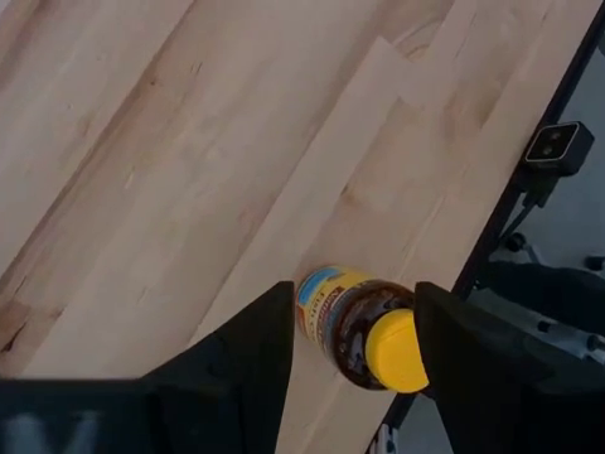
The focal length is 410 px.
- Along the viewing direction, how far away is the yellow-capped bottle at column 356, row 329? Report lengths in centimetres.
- 25.5 centimetres
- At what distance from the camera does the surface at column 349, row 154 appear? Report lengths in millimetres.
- 366 millimetres
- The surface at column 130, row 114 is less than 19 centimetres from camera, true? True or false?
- false
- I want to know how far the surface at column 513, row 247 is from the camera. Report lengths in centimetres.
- 140.5 centimetres
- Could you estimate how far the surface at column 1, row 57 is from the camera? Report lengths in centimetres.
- 29.2 centimetres
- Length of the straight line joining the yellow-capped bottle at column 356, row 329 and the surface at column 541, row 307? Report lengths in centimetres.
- 99.7 centimetres
